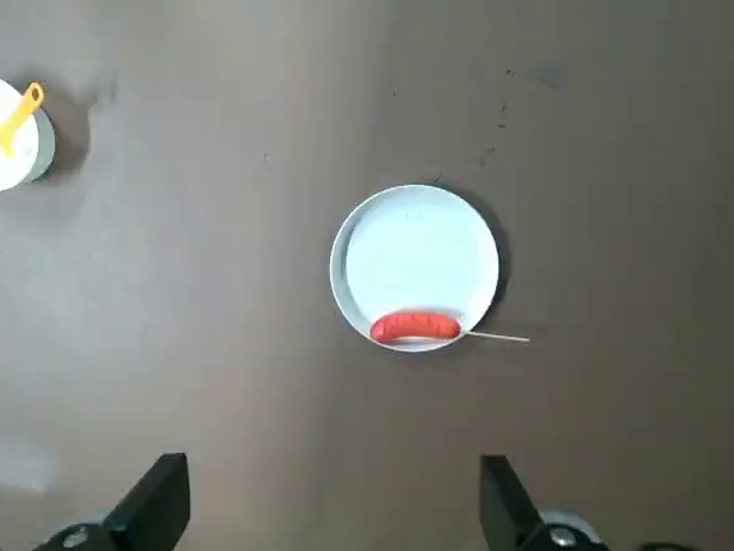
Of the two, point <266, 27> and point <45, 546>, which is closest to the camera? Point <45, 546>
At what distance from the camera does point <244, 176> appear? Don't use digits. Fifty-five centimetres
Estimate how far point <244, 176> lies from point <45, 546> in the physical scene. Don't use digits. Forty-nine centimetres
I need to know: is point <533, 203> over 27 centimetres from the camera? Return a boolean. True
